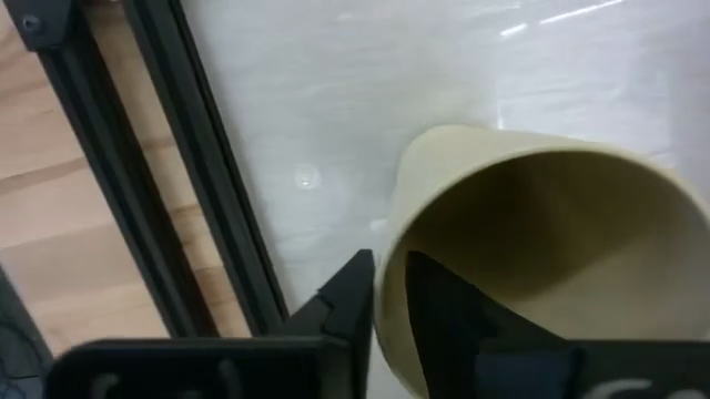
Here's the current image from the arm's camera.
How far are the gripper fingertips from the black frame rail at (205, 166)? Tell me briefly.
About 14.0 cm.
